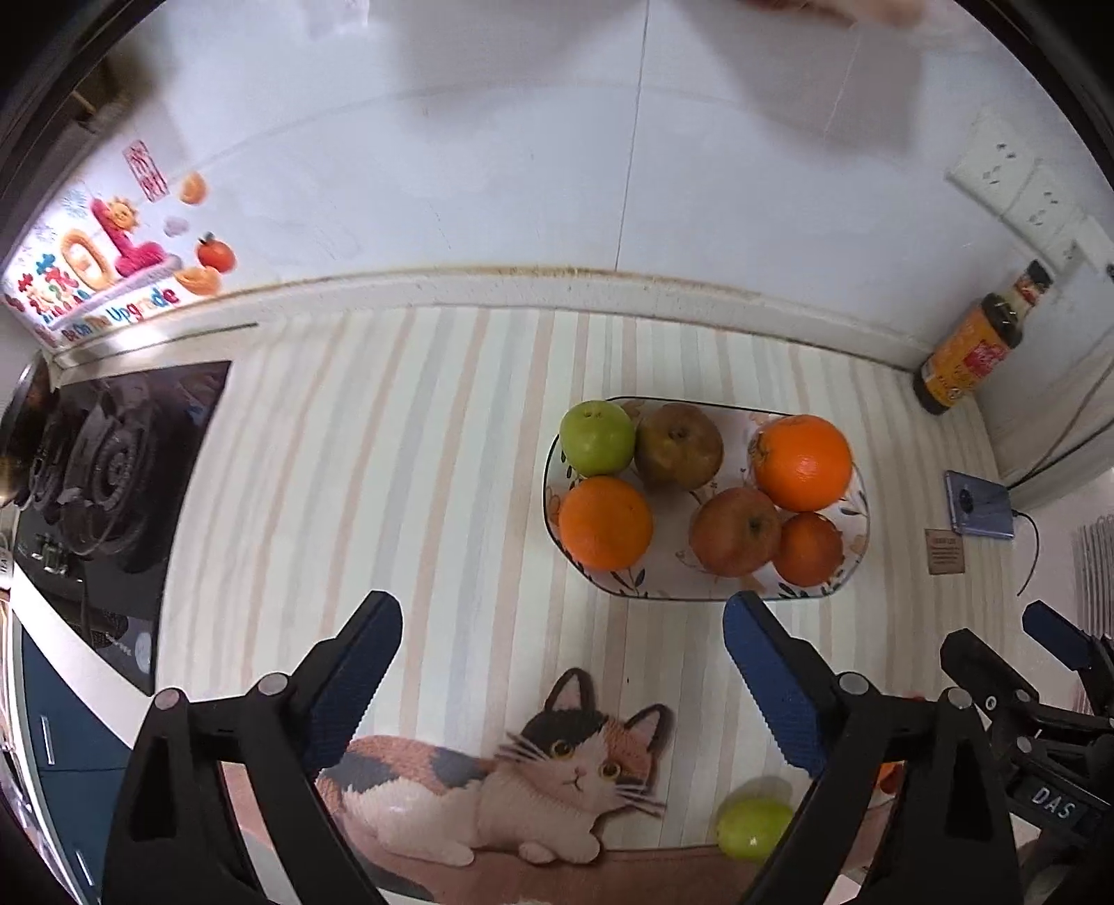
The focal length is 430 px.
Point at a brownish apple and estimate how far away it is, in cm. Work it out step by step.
Pixel: (679, 446)
Endpoints: (677, 489), (682, 404)
Apparent size = √((682 − 677)² + (489 − 404)²) = 85 px
Actual size ≈ 6.0 cm
Distance = focal length × actual size / apparent size = 430 × 6.0 / 85 = 30.4 cm
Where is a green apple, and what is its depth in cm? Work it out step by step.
Pixel: (597, 438)
Endpoints: (594, 400), (600, 475)
Apparent size = √((600 − 594)² + (475 − 400)²) = 75 px
Actual size ≈ 5.0 cm
Distance = focal length × actual size / apparent size = 430 × 5.0 / 75 = 28.7 cm
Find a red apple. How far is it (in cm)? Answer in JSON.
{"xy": [735, 532], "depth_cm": 25.3}
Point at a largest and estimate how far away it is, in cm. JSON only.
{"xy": [803, 460], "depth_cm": 26.4}
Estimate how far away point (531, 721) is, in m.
0.27
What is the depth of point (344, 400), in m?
0.36
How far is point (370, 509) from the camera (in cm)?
32.6
